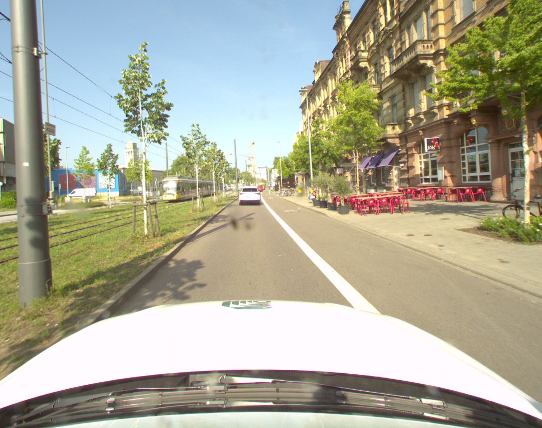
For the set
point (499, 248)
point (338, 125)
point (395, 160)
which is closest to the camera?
point (499, 248)

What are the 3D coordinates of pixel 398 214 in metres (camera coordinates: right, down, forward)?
(5.35, -0.05, 13.61)

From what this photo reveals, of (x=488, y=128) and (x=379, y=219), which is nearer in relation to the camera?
(x=379, y=219)

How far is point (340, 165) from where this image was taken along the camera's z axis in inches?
1425

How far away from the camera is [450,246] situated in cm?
723

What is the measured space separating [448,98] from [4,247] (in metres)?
13.6

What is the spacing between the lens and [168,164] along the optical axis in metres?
50.9

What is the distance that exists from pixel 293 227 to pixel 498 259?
250 inches

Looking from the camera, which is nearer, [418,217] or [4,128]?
[418,217]

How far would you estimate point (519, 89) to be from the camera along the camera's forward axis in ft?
26.3

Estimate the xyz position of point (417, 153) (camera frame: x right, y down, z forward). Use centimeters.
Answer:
(970, -410, 2106)

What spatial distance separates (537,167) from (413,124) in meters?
8.91

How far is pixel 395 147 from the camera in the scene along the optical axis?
24.0 meters

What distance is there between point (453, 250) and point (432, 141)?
13.4 m

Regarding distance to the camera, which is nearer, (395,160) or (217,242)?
(217,242)

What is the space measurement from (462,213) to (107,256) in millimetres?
12245

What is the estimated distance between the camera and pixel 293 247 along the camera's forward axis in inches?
303

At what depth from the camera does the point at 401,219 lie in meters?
12.0

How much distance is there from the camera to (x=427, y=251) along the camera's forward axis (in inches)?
275

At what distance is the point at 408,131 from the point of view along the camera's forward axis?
21.1 metres

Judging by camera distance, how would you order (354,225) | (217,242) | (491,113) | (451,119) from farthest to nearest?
(451,119) > (491,113) > (354,225) > (217,242)

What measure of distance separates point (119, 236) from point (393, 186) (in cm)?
2109

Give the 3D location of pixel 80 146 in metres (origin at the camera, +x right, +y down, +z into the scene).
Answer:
(-25.23, -8.69, 37.15)
